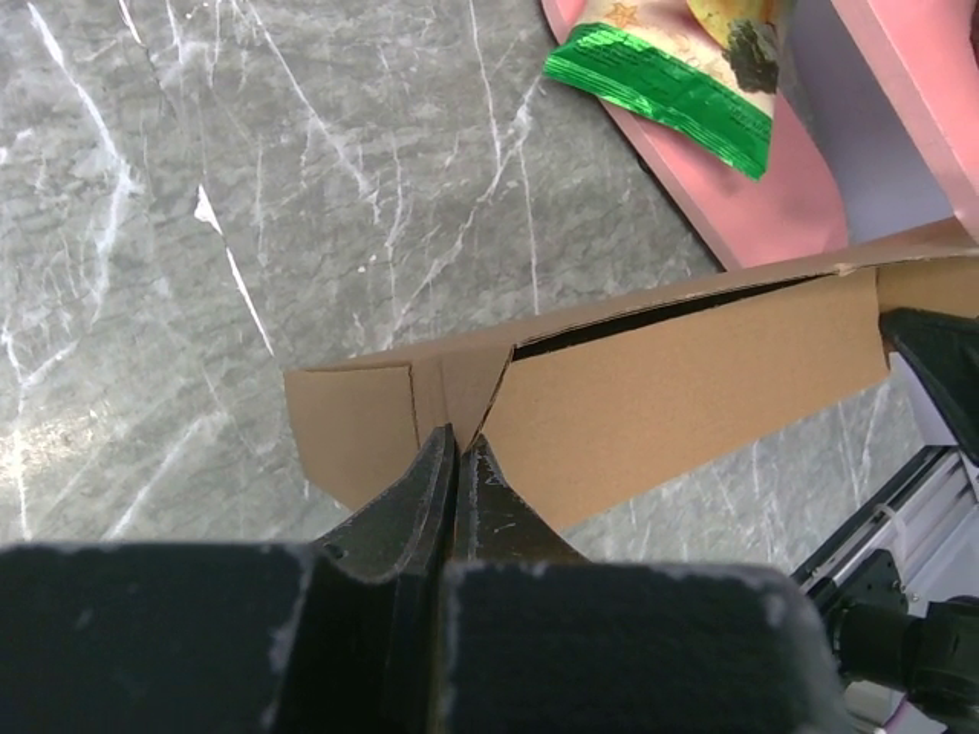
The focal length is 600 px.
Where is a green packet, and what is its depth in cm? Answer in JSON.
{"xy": [658, 60], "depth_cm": 39.8}
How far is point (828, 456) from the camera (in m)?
0.56
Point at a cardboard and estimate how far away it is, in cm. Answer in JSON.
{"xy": [600, 401], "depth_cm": 19.7}
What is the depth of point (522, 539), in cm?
8.1
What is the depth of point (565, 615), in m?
0.03
